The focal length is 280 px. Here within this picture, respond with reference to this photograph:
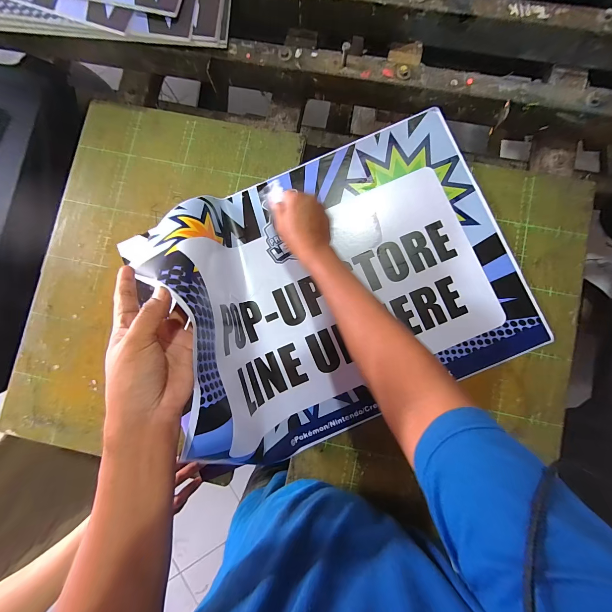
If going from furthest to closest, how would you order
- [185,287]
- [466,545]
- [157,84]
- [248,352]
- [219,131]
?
1. [157,84]
2. [219,131]
3. [248,352]
4. [185,287]
5. [466,545]

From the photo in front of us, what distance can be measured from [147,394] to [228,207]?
1.109 feet

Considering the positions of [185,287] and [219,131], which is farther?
[219,131]

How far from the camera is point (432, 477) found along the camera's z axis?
224 mm

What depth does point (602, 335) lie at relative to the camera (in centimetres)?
48.2

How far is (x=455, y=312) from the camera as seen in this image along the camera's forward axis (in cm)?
44.6

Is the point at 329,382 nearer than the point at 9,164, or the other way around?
the point at 329,382

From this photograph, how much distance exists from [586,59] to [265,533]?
881mm

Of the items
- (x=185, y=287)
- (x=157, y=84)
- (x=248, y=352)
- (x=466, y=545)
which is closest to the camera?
(x=466, y=545)

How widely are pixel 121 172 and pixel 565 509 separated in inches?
27.20

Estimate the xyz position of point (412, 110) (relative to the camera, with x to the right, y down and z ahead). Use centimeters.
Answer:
(18.4, -33.9, 48.5)

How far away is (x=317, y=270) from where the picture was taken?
379mm

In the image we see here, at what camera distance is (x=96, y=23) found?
1.331 feet

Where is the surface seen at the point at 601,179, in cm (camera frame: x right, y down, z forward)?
(57.3, -24.5, 54.0)

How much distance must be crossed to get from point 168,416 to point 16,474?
2.009 ft

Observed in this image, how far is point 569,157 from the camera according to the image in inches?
18.50

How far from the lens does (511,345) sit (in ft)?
1.430

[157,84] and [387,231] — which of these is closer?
[387,231]

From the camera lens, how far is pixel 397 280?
0.456 meters

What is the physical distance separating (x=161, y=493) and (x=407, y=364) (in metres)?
0.254

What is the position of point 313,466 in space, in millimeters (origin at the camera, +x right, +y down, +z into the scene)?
(12, 251, 440)

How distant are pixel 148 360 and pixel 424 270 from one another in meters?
0.404

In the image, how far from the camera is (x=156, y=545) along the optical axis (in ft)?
0.810
